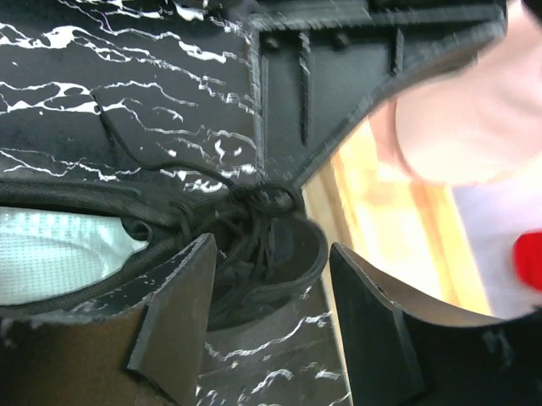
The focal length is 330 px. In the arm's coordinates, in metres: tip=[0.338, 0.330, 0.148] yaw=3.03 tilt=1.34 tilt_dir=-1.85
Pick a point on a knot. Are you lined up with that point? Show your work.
Knot: at (262, 196)
Going straight down, the gripper lands at: (228, 267)
Gap right in the picture ≈ -0.002 m
Gap up in the picture ≈ 0.028 m
Picture right, in the arm's axes = (cos(yaw), sin(yaw)) = (cos(3.03), sin(3.03)) = (-0.994, 0.111)
Picture up, in the arm's axes = (-sin(yaw), cos(yaw)) = (-0.111, -0.994)
Move = gap right · picture right + gap up · picture up = -0.002 · (-0.994, 0.111) + 0.028 · (-0.111, -0.994) = (-0.001, -0.028) m
Target = tip + move = (0.338, 0.330) + (-0.001, -0.028) = (0.337, 0.302) m
Length of the move = √((-0.001)² + (-0.028)²) = 0.028 m
Lined up (within 0.02 m)? 0.028 ≥ 0.02, so no
